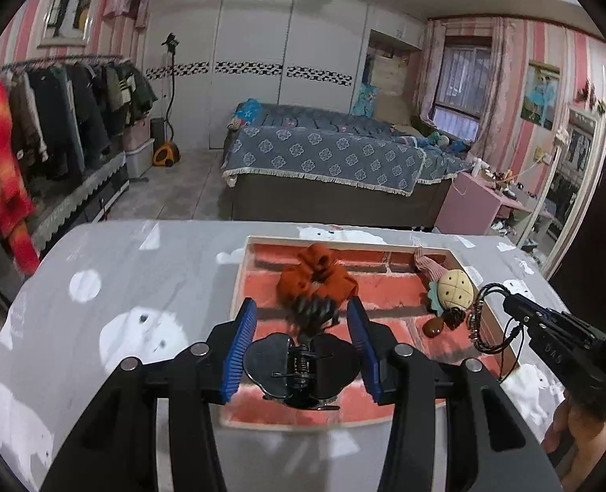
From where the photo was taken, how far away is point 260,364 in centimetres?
8.2

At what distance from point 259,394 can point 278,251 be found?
19.6cm

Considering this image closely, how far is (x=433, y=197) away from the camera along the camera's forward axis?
5.770ft

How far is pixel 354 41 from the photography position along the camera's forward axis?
2.415 metres

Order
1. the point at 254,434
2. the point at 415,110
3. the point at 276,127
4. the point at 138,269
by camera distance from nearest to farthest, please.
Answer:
1. the point at 254,434
2. the point at 138,269
3. the point at 276,127
4. the point at 415,110

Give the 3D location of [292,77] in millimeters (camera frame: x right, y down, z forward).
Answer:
(-136, -2228, 2680)

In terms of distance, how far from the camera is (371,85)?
2.921 meters

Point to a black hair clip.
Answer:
(301, 369)

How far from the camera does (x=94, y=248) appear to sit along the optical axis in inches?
11.26

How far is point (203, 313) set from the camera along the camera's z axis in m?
0.253

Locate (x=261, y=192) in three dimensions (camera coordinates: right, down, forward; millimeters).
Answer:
(-257, -332, 1493)

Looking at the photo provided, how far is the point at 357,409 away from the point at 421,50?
165.48 inches

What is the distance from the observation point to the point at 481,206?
1.428 metres

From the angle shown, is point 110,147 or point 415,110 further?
point 415,110

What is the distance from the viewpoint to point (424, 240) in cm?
44.2

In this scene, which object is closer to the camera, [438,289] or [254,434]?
[254,434]

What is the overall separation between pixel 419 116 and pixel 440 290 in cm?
349.6

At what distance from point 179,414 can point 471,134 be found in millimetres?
3373
